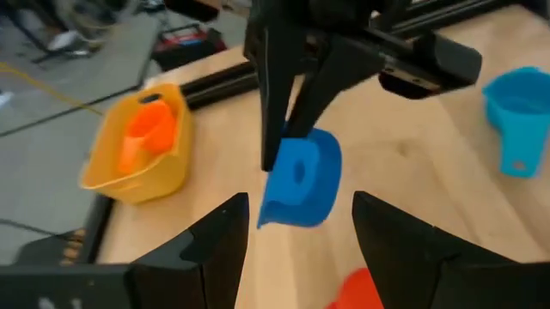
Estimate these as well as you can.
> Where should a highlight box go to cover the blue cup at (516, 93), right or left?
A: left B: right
B
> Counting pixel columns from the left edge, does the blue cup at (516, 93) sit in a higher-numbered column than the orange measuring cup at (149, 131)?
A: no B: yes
B
